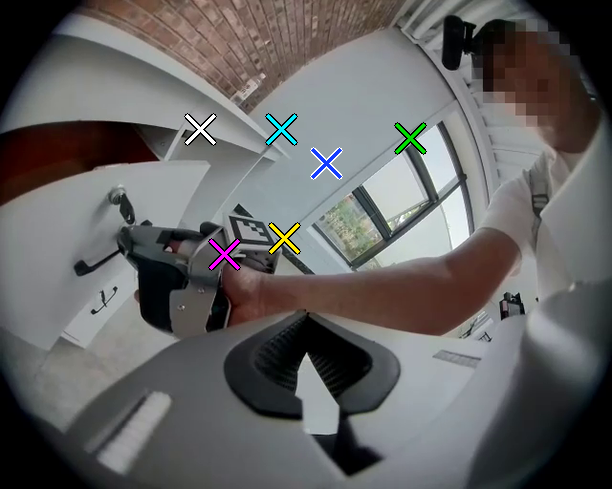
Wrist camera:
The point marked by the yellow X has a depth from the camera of 1.509 m.
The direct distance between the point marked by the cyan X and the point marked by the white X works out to 1.128 m.
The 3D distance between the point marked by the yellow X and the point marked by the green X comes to 1.644 m.
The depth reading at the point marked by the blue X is 1.186 m.
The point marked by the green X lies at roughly 1.040 m from the camera.
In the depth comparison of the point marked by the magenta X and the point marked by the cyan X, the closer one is the point marked by the magenta X.
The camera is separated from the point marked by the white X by 0.209 m.
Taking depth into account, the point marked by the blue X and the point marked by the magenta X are 1.307 m apart.
